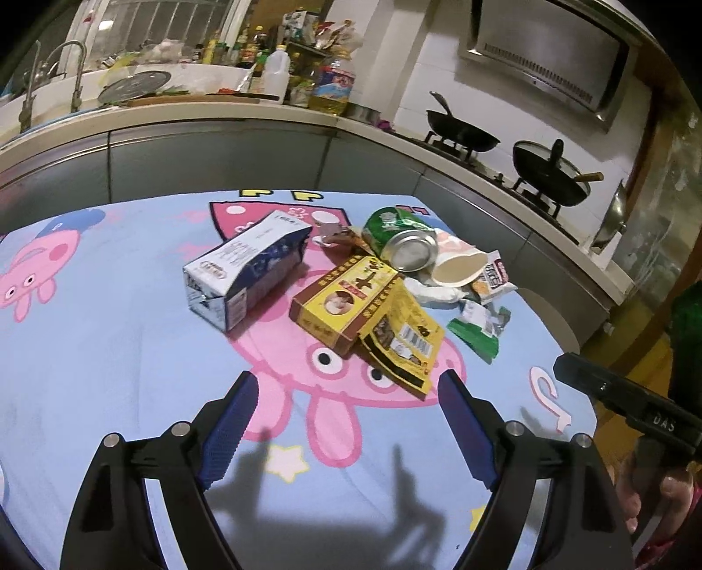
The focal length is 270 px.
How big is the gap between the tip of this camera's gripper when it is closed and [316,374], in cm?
7.2

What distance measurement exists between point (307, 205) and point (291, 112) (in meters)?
0.511

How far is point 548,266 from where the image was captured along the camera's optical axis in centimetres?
60.7

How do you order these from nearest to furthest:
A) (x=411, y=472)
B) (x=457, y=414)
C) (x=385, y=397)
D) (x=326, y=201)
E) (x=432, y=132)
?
1. (x=457, y=414)
2. (x=411, y=472)
3. (x=385, y=397)
4. (x=326, y=201)
5. (x=432, y=132)

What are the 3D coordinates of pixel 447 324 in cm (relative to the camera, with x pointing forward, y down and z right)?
(29.2, 2.6, 11.5)

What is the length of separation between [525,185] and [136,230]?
1124 mm

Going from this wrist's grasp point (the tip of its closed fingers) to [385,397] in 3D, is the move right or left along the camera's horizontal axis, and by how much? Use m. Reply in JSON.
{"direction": "right", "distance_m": 0.030}

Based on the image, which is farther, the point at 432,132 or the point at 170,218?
the point at 432,132

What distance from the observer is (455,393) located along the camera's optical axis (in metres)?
0.095

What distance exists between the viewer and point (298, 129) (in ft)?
2.393

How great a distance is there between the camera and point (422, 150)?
0.703m

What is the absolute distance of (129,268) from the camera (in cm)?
19.9

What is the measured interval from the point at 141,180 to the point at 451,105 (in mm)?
1297

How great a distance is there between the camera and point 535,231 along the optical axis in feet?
1.967

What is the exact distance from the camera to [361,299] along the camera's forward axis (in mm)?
233

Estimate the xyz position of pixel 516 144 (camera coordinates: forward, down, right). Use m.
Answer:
(0.653, -0.525, 0.567)

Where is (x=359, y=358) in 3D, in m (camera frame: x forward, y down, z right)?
(0.219, 0.047, 0.010)

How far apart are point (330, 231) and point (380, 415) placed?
20.2cm

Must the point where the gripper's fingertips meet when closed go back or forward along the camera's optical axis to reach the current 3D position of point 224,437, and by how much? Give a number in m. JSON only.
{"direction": "back", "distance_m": 0.055}

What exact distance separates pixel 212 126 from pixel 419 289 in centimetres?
63.6

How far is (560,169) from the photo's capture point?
1.754ft

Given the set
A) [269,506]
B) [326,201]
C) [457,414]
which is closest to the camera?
[457,414]

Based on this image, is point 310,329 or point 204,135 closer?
point 310,329

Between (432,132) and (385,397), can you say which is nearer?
(385,397)

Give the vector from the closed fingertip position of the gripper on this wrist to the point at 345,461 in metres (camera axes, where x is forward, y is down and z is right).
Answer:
(0.025, 0.071, 0.000)

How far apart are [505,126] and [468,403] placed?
1326mm

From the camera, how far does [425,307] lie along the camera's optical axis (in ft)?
0.979
